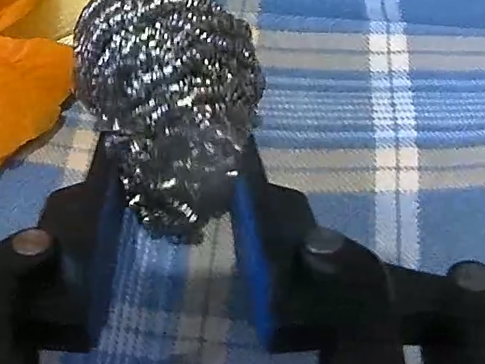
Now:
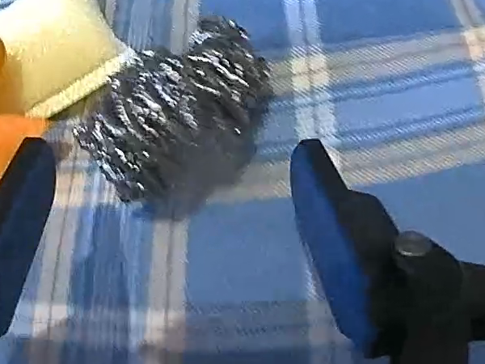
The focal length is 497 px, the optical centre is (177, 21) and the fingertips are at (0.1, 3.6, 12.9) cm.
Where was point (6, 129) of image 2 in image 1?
[50, 58]
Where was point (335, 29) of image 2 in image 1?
[413, 10]
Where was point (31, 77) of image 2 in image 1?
[65, 1]
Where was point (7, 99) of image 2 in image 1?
[33, 24]
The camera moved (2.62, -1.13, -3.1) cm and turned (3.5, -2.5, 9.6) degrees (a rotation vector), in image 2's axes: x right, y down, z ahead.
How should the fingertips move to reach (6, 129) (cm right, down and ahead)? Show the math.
Match in image 1: (50, 58)
Lens distortion: too large to triangulate
Depth ≈ 15.9 cm
Right of the camera ≈ -5.8 cm
Down from the camera ≈ 3.7 cm
From the fingertips = (right, down, depth) - fingertips = (-5.8, 3.7, 15.9) - (0.1, 3.6, 12.9) = (-5.9, 0.1, 3.0) cm
Between the fingers? no
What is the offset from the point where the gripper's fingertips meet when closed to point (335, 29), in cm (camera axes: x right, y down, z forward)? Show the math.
Match in image 1: (413, 10)
Lens distortion: too large to triangulate
Depth ≈ 18.3 cm
Right of the camera ≈ 6.0 cm
Down from the camera ≈ 0.3 cm
From the fingertips = (right, down, depth) - fingertips = (6.0, 0.3, 18.3) - (0.1, 3.6, 12.9) = (5.9, -3.3, 5.4) cm
Between the fingers? no
